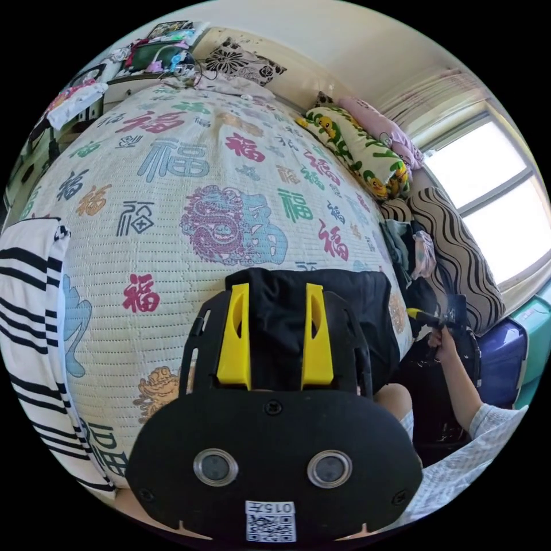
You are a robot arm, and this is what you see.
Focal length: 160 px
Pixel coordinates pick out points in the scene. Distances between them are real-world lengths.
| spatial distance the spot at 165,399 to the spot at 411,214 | 142.8 cm |
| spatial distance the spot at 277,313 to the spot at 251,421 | 18.2 cm |
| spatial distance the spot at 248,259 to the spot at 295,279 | 8.3 cm |
